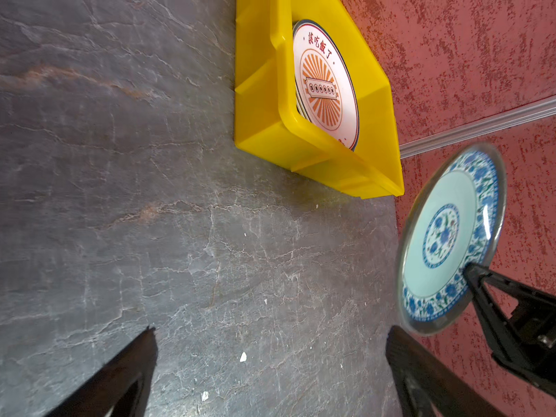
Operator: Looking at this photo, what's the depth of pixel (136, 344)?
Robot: Looking through the camera, pixel (136, 344) is about 3.2 in away.
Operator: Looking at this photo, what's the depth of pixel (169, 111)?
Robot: Looking through the camera, pixel (169, 111) is about 8.9 in away.
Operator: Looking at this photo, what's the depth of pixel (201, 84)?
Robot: Looking through the camera, pixel (201, 84) is about 10.3 in away.
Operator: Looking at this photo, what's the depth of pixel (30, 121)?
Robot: Looking through the camera, pixel (30, 121) is about 6.0 in away.
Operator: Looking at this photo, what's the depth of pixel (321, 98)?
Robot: Looking through the camera, pixel (321, 98) is about 13.8 in away.
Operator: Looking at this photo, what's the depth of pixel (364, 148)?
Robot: Looking through the camera, pixel (364, 148) is about 20.6 in away.
